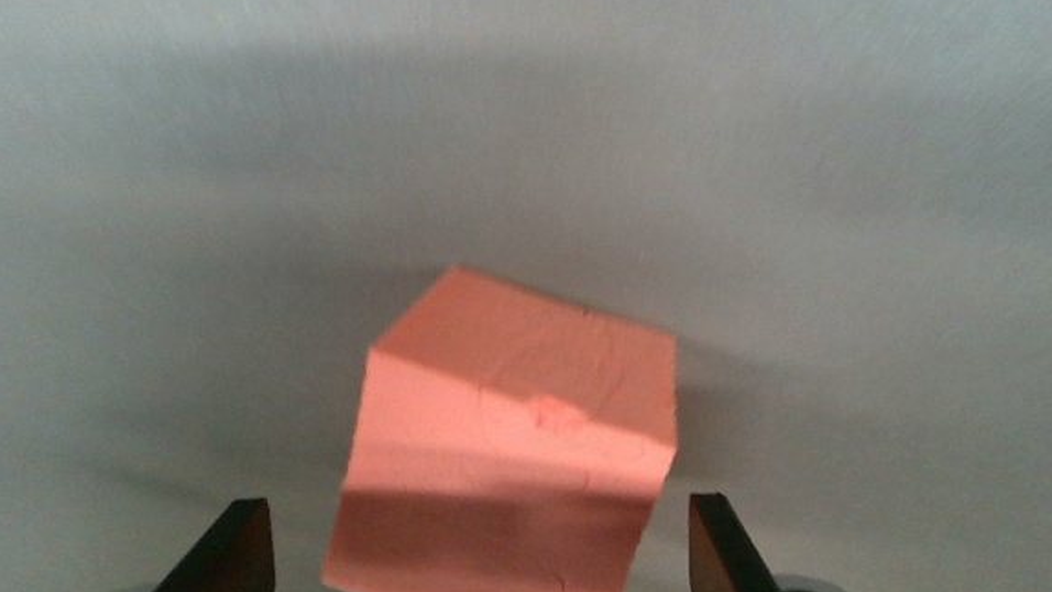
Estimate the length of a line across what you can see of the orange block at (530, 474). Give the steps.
Actual size ≈ 6.0 cm
Edges: (360, 418), (648, 514)
Size in pixels = √((648 - 360)² + (514 - 418)²) = 304 px
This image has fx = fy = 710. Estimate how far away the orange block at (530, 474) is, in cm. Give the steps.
Distance = focal length × actual size / size in pixels = 710 × 6.0 / 304 = 14.0 cm
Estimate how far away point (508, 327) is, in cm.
16.4
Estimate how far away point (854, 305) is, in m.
0.181
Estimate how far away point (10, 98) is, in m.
0.202
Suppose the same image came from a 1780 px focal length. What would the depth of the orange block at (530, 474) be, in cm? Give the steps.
Distance = focal length × actual size / size in pixels = 1780 × 6.0 / 304 = 35.1 cm
